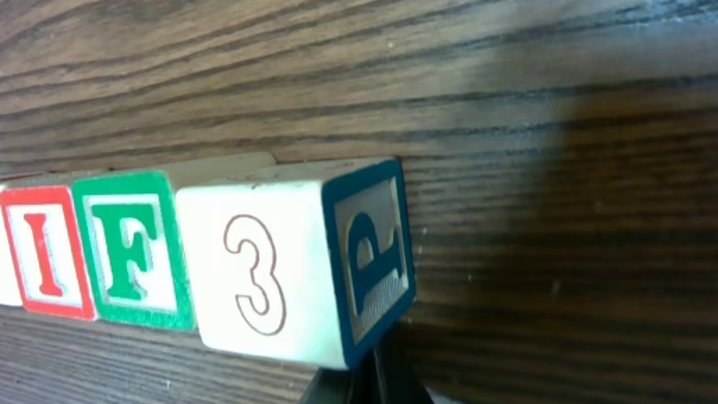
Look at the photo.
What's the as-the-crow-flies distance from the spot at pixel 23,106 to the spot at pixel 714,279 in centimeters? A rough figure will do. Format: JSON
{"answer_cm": 19}

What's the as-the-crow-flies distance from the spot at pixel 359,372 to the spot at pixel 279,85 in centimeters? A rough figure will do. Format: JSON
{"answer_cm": 6}

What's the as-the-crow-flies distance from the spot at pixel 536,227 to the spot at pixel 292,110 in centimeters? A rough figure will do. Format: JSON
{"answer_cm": 6}

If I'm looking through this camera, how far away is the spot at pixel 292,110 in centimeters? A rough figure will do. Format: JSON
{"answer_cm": 10}

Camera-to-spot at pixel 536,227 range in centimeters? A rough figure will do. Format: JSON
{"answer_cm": 8}

